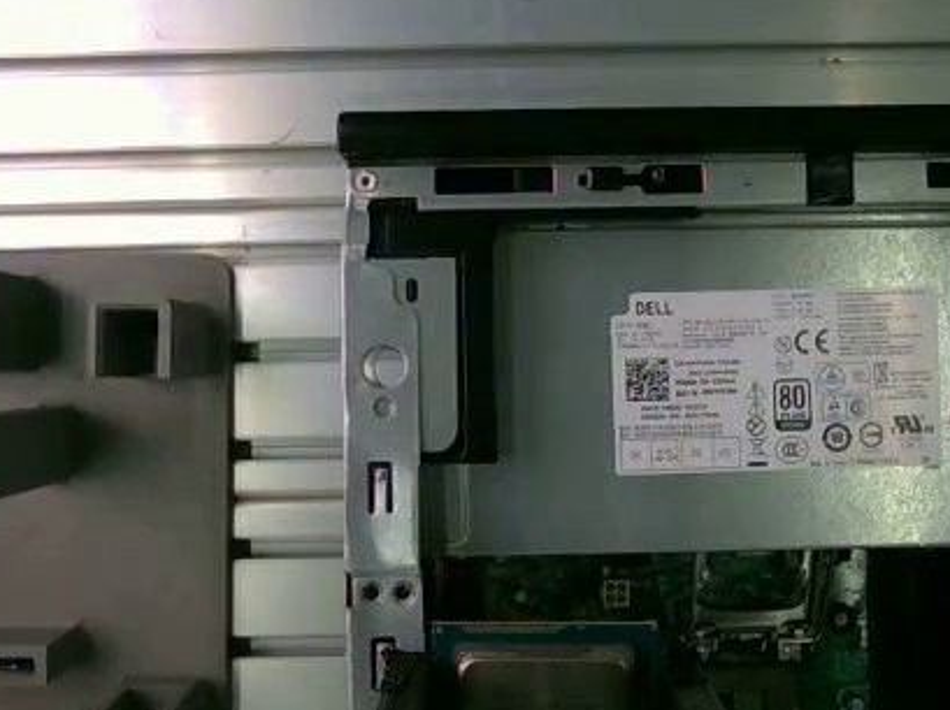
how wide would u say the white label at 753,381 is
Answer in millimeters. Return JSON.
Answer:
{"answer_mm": 42}
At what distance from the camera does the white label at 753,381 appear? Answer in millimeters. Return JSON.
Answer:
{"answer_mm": 216}
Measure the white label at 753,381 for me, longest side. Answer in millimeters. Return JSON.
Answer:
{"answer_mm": 76}
